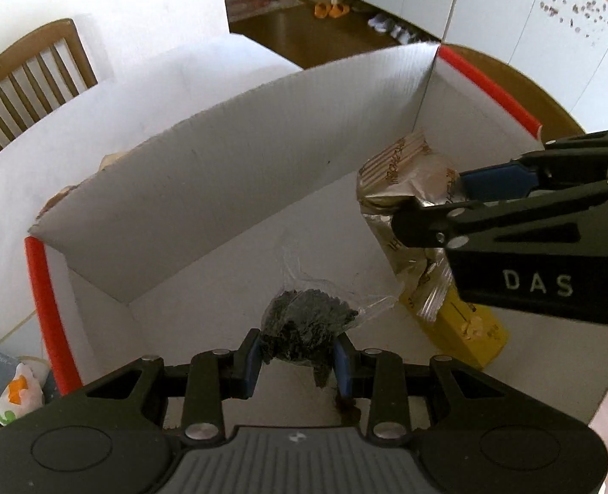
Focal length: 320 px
distance from the yellow packet seen at <467, 330> to the white cardboard box seen at <223, 155>	16.8 cm
nearest pick (the spot at pixel <140, 135>, the white cardboard box seen at <223, 155>)	The white cardboard box seen at <223, 155>
camera range to the spot at pixel <218, 217>	19.9 cm
z offset the yellow packet seen at <467, 330> from the spot at pixel <53, 308>	6.4 cm
viewer distance to the spot at pixel <357, 77>	17.4 cm
